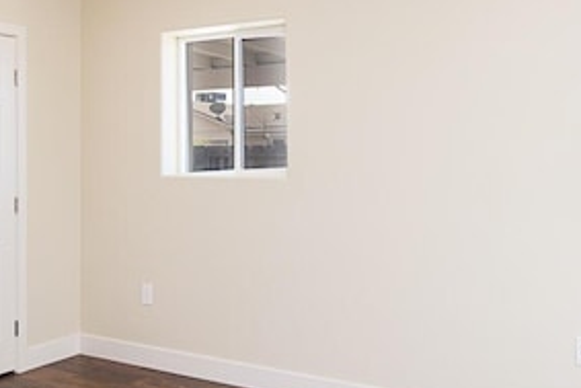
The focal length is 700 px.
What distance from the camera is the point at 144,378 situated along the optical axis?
427 centimetres

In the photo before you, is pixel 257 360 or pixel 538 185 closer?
pixel 538 185

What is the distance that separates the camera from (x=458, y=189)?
346 centimetres

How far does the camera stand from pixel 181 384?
4164 mm

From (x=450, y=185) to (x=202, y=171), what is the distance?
5.57 feet

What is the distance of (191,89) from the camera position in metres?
4.54

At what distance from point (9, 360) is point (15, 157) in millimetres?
1268

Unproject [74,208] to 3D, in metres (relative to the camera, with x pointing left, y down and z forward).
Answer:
(1.50, 0.10, 4.75)

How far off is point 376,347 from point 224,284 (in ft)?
3.32

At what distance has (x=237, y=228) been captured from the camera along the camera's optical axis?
415cm

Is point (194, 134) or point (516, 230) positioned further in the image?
point (194, 134)

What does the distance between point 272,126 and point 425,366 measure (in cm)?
160

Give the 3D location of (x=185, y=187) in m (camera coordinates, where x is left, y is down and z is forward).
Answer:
(0.66, -0.04, 4.33)

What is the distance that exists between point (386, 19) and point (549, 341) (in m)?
1.75

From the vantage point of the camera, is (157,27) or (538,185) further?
(157,27)

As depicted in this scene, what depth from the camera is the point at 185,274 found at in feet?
14.3

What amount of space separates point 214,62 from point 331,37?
95cm

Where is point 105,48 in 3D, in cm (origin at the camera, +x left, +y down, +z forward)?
(126, -99, 463)

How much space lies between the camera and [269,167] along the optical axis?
416cm

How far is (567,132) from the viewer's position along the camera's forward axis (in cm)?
321

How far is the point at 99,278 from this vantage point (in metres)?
4.72
